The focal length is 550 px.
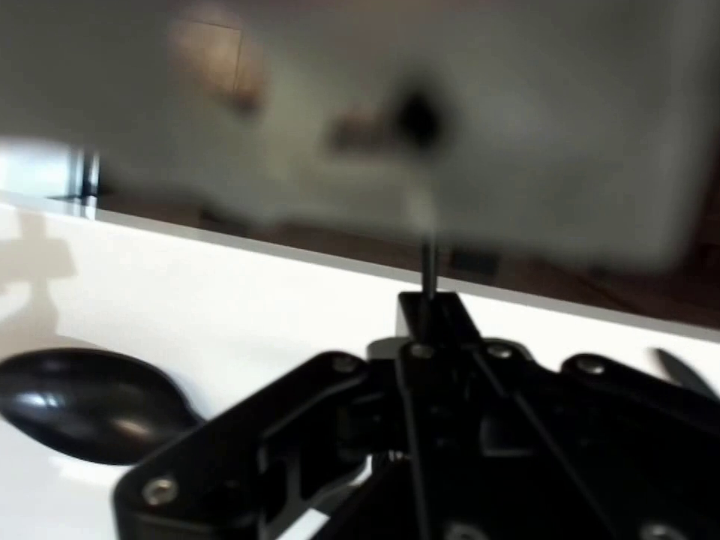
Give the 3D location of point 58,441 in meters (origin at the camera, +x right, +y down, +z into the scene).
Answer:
(-0.155, 0.088, 0.273)

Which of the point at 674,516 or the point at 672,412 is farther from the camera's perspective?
the point at 672,412

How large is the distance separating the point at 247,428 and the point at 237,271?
19.6cm

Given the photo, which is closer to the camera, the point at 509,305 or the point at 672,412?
the point at 672,412

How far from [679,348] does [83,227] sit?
0.316 m

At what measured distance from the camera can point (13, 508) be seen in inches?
12.71

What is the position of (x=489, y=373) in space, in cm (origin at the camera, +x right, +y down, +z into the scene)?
(2.8, 2.2, 12.1)

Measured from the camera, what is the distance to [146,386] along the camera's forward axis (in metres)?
0.284

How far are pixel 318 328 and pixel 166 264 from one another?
8.8 cm

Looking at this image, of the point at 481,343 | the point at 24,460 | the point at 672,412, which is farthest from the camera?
the point at 24,460

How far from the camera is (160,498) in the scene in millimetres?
81

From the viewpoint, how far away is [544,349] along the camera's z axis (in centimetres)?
29.3

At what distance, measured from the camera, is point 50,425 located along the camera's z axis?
0.271 m

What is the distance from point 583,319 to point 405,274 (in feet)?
0.308

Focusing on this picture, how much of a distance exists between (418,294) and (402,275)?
0.428 ft

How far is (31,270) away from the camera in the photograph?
29.0 centimetres

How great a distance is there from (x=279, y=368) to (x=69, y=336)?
119 mm

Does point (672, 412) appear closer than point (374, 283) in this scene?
Yes

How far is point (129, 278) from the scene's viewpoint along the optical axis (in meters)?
0.289

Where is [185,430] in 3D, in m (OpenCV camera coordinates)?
(-0.093, 0.086, 0.288)

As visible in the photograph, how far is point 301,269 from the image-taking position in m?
0.287

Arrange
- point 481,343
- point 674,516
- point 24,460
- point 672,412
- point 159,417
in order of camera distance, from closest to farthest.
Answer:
point 674,516 < point 672,412 < point 481,343 < point 159,417 < point 24,460

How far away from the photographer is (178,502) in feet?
0.265
